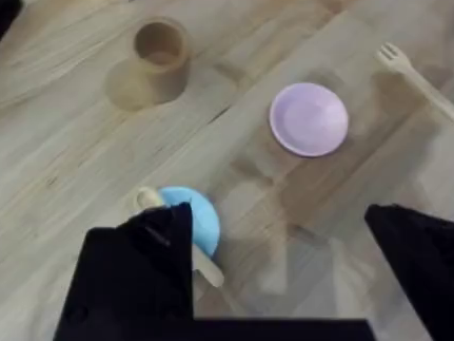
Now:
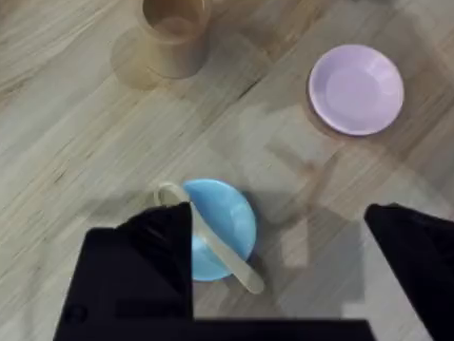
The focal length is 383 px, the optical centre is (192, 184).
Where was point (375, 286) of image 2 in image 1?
[323, 285]
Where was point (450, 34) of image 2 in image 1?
[388, 78]
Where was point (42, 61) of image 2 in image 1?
[45, 83]
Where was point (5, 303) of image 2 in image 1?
out of view
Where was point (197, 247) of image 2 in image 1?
hidden
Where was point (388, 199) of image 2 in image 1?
[335, 211]
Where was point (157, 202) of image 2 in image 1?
[136, 206]
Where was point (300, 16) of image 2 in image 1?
[265, 58]
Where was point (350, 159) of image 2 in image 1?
[303, 176]
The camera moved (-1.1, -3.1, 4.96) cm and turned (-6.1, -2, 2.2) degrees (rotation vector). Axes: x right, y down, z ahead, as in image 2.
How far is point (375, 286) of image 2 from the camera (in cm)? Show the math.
Match in image 1: (323, 285)
Lens distortion: small
With the camera's turn undone = (323, 285) rotated by (6.1, 2, -2.2) degrees = (338, 238)
Disparity in y = 238 - 286 = -48 px
Pixels from centre = 238 - 184 = 54 px
Depth = (focal length * move down - pixels from centre * move ahead) / disparity = (383 * (-3.1) - 54 * 4.96) / (-48) = (-1187.3 - 267.84) / (-48) = -1455.14 / (-48) = 30.3 cm
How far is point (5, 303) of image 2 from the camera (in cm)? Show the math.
Match in image 1: out of view, so can't triangulate
Depth ~ 29.6 cm
